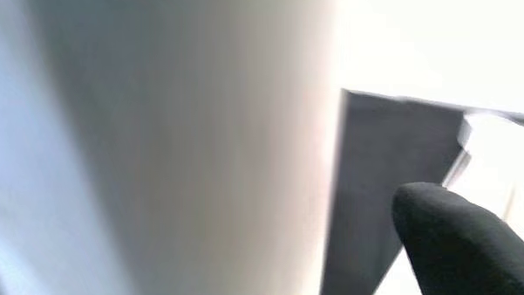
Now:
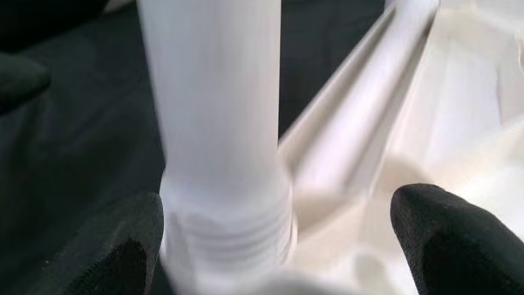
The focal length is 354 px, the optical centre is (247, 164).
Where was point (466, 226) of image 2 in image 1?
on the gripper
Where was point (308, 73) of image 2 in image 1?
[366, 235]
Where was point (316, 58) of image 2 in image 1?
[379, 211]
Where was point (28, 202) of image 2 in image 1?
out of view
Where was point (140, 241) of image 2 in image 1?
on the gripper
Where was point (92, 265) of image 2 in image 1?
on the gripper
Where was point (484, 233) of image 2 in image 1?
on the gripper
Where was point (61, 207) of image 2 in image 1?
out of view
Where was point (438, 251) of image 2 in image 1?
on the gripper
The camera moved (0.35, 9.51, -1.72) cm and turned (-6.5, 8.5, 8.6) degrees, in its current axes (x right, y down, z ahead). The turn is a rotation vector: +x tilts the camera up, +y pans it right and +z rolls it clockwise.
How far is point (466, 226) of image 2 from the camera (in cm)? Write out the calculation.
In image 1: it moves with the camera, so can't triangulate
Depth ~ 7.1 cm
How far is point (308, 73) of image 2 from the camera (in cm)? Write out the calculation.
In image 1: (366, 235)
Lens distortion: small
Corrected for the turn = (366, 235) rotated by (6.5, -8.5, -8.6) degrees = (315, 178)
Parallax in y = 178 - 73 = 105 px
Pixels from centre = 178 - 164 = 14 px
Depth = (focal length * move down - pixels from centre * move ahead) / parallax = (354 * 9.51 - 14 * (-1.72)) / 105 = (3366.54 - (-24.08)) / 105 = 3390.62 / 105 = 32.3 cm
